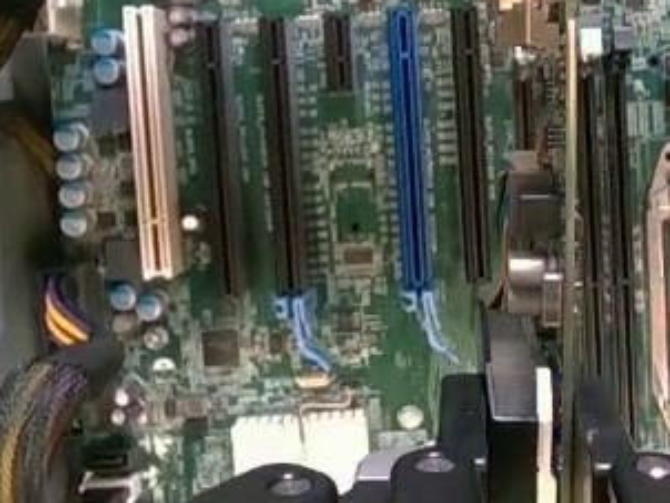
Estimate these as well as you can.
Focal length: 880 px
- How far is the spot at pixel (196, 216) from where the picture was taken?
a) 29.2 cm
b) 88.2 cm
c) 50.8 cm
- a) 29.2 cm
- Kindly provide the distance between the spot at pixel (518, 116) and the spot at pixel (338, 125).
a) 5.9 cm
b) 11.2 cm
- a) 5.9 cm
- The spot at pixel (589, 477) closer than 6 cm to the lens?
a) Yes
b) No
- b) No
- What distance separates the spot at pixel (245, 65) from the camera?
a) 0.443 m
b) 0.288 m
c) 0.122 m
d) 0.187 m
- b) 0.288 m
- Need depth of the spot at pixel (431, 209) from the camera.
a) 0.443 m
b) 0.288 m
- b) 0.288 m
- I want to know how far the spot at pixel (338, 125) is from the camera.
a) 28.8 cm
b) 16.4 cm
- a) 28.8 cm
